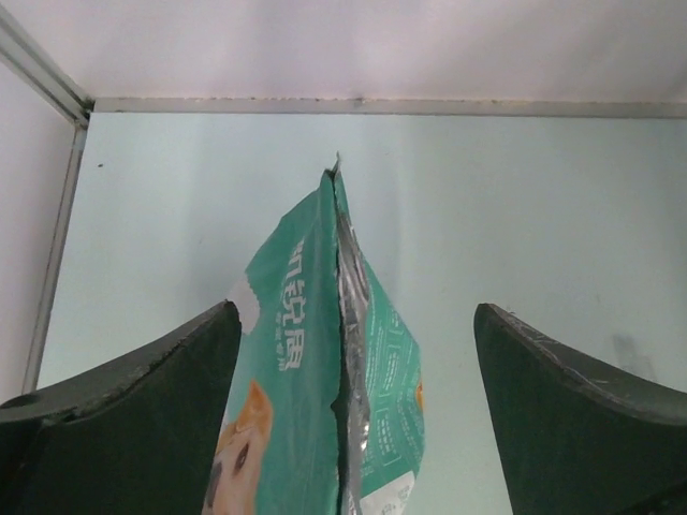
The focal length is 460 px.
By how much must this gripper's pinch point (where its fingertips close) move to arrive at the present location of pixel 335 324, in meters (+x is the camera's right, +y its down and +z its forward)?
(-0.006, 0.007, 0.022)

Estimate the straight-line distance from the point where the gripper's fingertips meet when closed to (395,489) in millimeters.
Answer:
185

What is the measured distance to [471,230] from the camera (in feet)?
1.783

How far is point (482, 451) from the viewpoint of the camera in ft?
1.565

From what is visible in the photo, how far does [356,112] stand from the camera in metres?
0.599

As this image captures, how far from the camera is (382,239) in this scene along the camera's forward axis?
54.5cm

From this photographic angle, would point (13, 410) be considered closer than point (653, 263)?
Yes

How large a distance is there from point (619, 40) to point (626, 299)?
28.7 cm

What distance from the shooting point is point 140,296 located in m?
0.541

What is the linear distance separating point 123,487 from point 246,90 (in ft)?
1.922

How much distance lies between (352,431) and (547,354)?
86 millimetres

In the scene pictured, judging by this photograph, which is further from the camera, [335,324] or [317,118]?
[317,118]

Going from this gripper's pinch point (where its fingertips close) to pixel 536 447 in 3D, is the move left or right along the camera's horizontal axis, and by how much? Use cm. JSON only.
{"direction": "right", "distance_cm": 3.8}

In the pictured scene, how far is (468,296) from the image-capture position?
522 mm

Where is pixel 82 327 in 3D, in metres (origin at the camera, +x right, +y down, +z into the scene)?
(-0.298, 0.080, 0.534)

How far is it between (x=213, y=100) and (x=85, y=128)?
0.173 m

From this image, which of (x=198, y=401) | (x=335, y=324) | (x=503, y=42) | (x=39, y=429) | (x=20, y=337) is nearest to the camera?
(x=39, y=429)

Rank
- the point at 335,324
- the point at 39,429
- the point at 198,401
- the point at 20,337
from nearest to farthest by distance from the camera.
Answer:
the point at 39,429 → the point at 198,401 → the point at 335,324 → the point at 20,337

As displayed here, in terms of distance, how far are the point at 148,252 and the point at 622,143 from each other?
59.9 centimetres

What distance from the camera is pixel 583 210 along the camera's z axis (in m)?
0.544

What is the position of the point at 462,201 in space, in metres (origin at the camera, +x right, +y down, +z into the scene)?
(0.144, -0.068, 0.554)

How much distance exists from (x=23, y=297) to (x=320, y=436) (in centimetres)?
52.6

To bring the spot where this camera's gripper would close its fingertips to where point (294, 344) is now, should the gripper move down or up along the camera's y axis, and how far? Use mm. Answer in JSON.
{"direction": "down", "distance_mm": 19}

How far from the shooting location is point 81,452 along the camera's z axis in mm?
67

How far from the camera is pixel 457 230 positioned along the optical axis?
54.4 cm

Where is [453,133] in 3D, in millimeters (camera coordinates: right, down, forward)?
(140, -157, 580)

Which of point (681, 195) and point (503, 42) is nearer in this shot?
point (503, 42)
